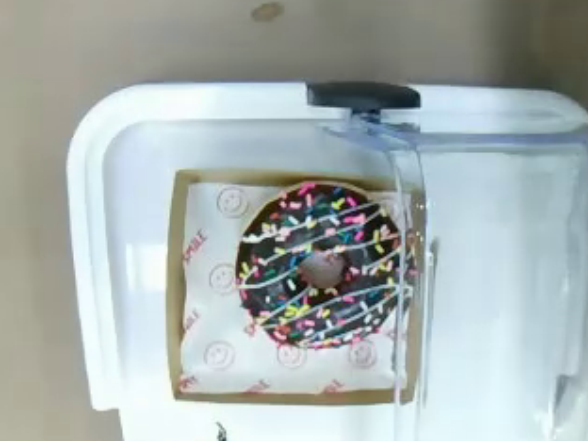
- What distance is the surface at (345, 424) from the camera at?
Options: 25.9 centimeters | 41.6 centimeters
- 41.6 centimeters
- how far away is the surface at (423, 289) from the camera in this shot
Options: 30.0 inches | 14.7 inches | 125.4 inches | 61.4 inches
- 14.7 inches
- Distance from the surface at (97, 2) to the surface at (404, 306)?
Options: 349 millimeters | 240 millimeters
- 240 millimeters
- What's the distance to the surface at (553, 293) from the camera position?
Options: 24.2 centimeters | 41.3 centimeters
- 41.3 centimeters
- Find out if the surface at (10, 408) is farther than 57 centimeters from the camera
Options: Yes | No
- No
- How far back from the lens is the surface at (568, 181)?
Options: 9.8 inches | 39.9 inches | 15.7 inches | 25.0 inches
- 15.7 inches
